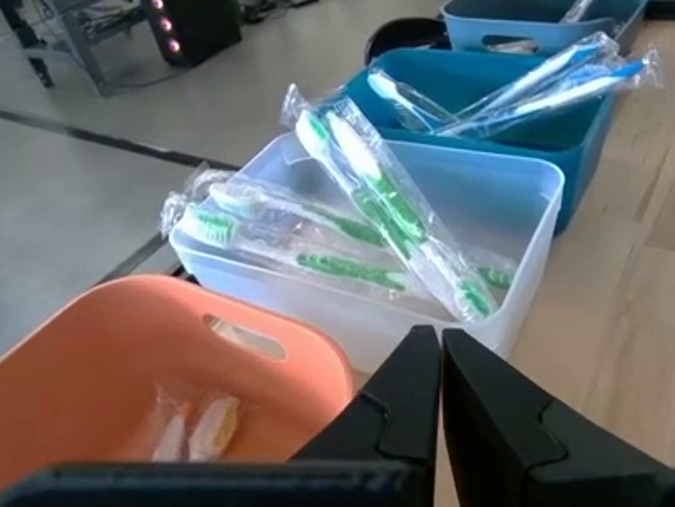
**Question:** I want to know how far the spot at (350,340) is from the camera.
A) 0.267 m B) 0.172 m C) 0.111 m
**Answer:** A

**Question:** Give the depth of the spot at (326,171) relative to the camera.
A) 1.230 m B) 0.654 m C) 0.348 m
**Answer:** C

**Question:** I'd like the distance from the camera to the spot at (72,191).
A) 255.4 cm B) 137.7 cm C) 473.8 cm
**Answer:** A

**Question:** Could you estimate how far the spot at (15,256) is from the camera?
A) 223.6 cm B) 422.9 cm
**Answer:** A

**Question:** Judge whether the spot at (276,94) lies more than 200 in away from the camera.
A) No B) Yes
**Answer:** A

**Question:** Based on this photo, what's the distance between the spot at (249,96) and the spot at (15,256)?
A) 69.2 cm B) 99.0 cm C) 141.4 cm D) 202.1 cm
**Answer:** C

